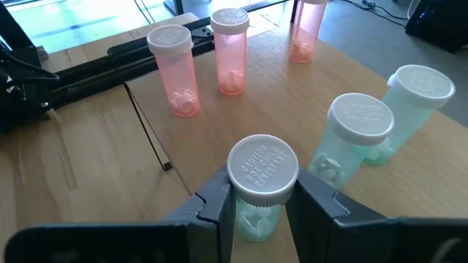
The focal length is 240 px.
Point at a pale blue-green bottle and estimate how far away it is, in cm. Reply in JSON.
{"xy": [421, 88], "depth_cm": 11.3}
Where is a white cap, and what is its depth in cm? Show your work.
Position in the image: (262, 158)
Edge pixels: (263, 134), (263, 206)
Size in the image = 206 - 134 = 72 px
True size: about 2.8 cm
Depth = focal length * true size / size in the image = 240 * 2.8 / 72 = 9.3 cm
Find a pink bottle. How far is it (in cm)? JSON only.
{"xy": [170, 37], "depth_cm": 14.4}
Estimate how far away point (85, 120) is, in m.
0.375
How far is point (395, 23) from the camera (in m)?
2.297
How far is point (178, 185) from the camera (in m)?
0.307
